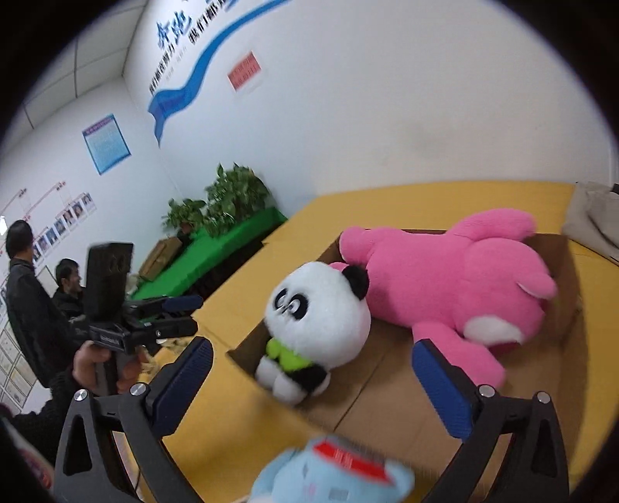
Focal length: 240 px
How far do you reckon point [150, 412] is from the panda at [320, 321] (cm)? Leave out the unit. 22.5
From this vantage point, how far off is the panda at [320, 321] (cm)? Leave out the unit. 27.0
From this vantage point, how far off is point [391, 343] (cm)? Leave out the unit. 31.9
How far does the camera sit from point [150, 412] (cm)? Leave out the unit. 5.6
